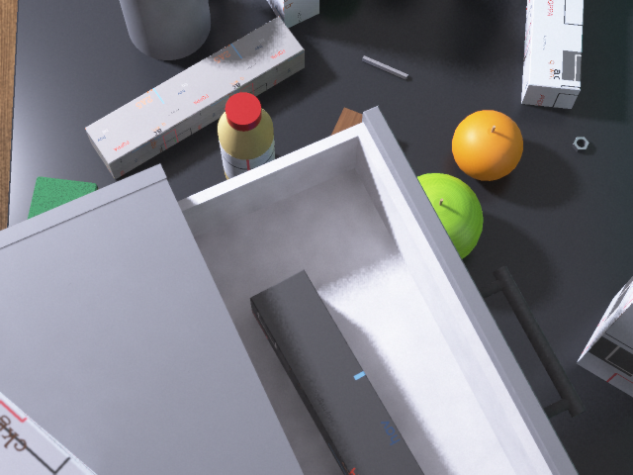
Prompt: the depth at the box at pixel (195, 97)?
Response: Its depth is about 105.6 cm.

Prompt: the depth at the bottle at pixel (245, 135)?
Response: Its depth is about 96.5 cm.

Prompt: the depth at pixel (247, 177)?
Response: Its depth is about 79.9 cm.

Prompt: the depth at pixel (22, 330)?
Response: Its depth is about 73.2 cm.

